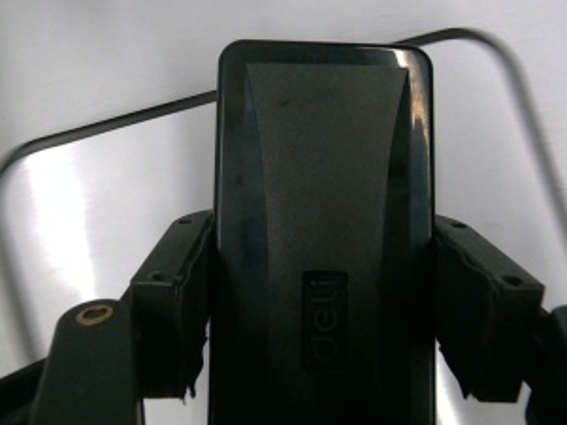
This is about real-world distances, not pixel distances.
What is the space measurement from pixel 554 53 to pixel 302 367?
13.3 centimetres

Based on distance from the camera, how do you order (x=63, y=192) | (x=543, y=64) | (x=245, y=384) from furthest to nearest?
(x=543, y=64) → (x=63, y=192) → (x=245, y=384)

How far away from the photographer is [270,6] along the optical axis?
0.407 ft

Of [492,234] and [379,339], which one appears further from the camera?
[492,234]

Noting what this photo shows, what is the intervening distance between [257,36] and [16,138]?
7.5 cm

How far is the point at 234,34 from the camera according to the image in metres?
0.122

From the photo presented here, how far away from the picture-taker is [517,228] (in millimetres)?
126

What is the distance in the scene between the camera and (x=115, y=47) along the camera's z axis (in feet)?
0.383

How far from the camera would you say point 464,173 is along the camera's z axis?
12.5 centimetres

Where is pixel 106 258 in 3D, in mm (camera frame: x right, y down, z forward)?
(-48, 13, 110)

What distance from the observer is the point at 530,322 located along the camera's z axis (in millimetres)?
63

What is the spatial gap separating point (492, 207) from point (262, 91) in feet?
0.273

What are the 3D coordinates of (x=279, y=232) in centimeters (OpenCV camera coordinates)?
(-0.1, 0.4, 7.9)

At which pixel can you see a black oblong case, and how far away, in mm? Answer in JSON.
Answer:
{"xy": [324, 202], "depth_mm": 80}

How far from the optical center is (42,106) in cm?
11.3

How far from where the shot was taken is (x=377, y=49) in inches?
3.33

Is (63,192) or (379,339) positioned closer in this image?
(379,339)

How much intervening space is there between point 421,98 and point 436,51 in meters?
0.054
